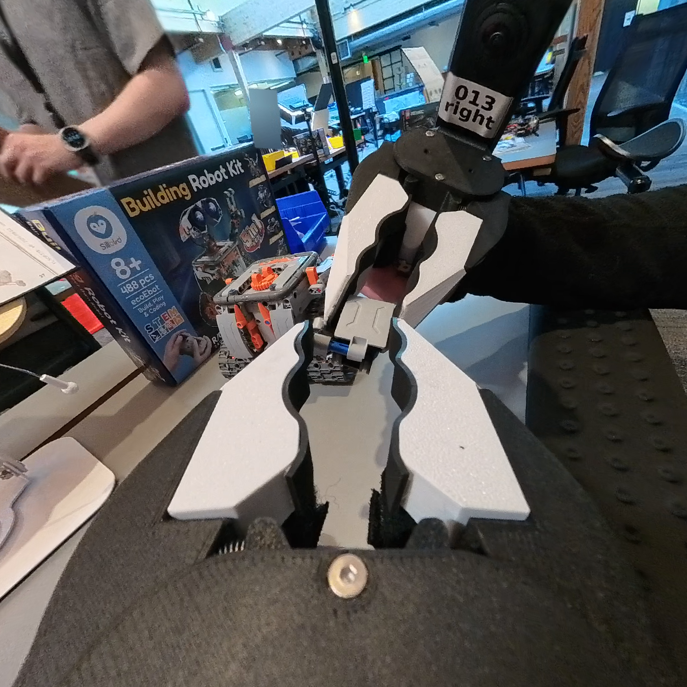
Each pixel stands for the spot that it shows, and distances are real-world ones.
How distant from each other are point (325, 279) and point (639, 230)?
0.281m

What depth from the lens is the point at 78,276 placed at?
0.332 metres

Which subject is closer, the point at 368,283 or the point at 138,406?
the point at 368,283

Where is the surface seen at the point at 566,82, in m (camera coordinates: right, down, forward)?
(1.610, -1.879, 2.325)

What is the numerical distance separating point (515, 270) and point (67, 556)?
0.454 metres

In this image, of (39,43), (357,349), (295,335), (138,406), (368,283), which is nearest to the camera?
(295,335)

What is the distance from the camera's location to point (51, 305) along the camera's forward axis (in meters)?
1.221

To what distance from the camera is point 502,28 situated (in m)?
0.152

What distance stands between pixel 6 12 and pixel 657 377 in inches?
47.64

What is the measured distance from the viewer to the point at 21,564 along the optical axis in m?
0.256

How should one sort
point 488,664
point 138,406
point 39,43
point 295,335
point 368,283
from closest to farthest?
point 488,664
point 295,335
point 368,283
point 138,406
point 39,43

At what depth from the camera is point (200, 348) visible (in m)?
0.445

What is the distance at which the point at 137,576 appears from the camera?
0.052 metres

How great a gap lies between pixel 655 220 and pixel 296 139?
3.243m

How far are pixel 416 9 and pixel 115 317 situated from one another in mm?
7179

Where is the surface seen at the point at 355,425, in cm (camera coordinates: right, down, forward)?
(1.1, 7.6, 29.1)

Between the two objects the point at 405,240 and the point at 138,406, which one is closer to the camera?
the point at 405,240

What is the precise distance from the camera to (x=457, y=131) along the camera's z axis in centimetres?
21.1

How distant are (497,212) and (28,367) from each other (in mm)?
1592

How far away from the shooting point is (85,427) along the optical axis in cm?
39.6

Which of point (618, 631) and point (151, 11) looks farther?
point (151, 11)

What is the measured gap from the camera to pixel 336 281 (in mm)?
161

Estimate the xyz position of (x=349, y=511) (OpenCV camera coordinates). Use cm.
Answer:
(0.4, 12.3, 22.8)
